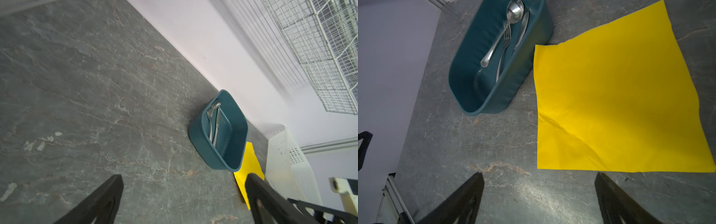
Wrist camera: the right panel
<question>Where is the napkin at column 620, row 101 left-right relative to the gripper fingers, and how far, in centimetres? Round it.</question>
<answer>Probably 11 cm right.</answer>
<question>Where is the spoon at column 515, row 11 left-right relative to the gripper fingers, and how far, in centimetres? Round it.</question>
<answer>Probably 5 cm left.</answer>
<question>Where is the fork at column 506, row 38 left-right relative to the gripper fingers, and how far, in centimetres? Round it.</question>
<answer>Probably 8 cm left.</answer>
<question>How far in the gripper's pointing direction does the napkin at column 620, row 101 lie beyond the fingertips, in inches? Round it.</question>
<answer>Approximately 4 in.</answer>
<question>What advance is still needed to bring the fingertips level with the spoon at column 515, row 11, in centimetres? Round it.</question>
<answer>29 cm.</answer>
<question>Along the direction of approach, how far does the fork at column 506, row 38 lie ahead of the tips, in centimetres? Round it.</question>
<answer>29 cm or so.</answer>
